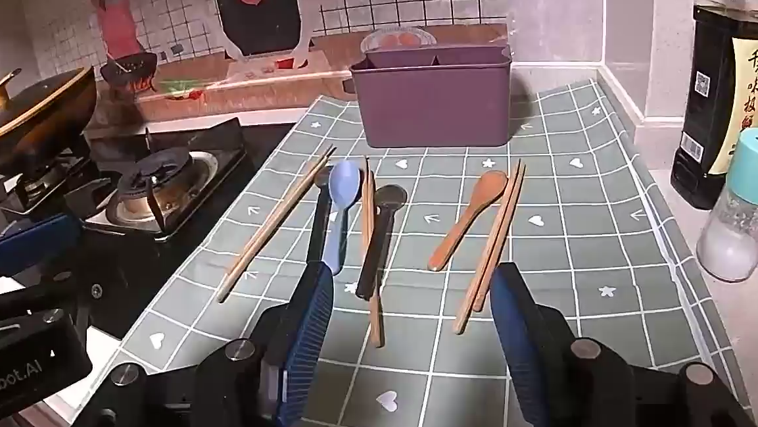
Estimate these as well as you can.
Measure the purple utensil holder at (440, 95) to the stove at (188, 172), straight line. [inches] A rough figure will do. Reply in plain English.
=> They're about 13 inches apart.
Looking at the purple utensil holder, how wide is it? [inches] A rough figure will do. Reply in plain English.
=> My estimate is 7 inches.
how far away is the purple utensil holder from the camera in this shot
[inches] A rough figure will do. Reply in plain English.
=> It's about 18 inches away.
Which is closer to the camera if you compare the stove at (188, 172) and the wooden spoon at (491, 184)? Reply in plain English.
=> The wooden spoon is in front.
